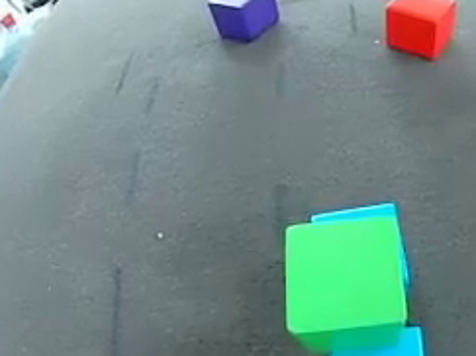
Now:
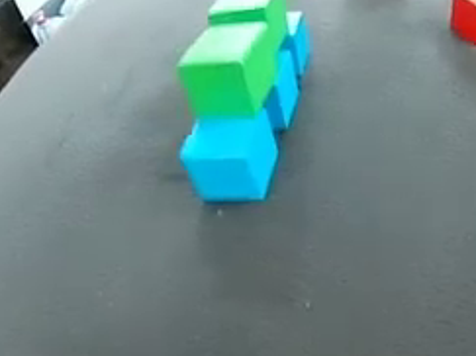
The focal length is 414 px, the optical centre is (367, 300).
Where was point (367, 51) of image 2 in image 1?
[475, 230]
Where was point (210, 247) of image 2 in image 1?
out of view
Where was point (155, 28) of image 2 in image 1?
[114, 161]
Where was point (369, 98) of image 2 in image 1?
out of view
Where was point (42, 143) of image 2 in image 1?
out of view
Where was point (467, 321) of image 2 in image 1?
out of view
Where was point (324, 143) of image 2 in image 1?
out of view
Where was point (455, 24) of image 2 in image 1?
out of view
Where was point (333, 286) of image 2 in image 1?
out of view
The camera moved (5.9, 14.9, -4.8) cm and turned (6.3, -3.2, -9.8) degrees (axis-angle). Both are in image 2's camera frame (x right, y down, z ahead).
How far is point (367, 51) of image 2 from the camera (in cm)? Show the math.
Same point in image 1: (475, 230)
Lens distortion: too large to triangulate
Estimated depth ≈ 21.9 cm
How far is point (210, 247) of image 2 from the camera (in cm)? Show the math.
Same point in image 1: out of view, so can't triangulate
Estimated depth ≈ 16.4 cm
